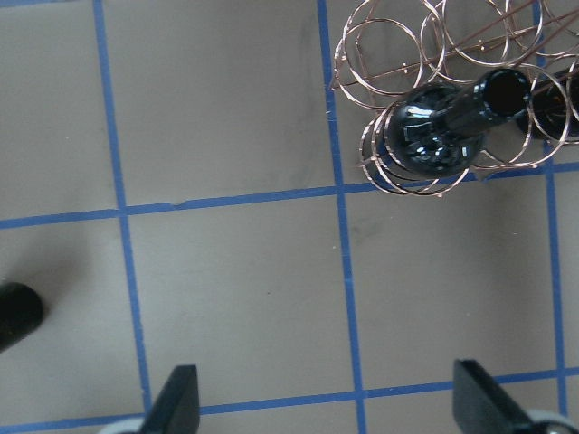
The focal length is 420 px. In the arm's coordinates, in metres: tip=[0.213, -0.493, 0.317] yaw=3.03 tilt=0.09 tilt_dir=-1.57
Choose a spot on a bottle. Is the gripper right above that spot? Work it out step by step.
Bottle: pixel (439, 124)
Going straight down, the gripper lands at: (306, 268)
Offset right in the picture ~ 0.087 m
Offset up in the picture ~ 0.120 m
Picture right, in the arm's axes = (cos(yaw), sin(yaw)) = (cos(3.03), sin(3.03)) = (-0.994, 0.111)
Picture up, in the arm's axes = (-sin(yaw), cos(yaw)) = (-0.111, -0.994)
Move = offset right * picture right + offset up * picture up = 0.087 * (-0.994, 0.111) + 0.120 * (-0.111, -0.994) = (-0.100, -0.110) m
New position = tip + move = (0.213, -0.493) + (-0.100, -0.110) = (0.113, -0.603) m
Distance to move = sqrt((-0.100)**2 + (-0.110)**2) = 0.149 m
Lined up (within 0.02 m)? 0.149 >= 0.02, so no
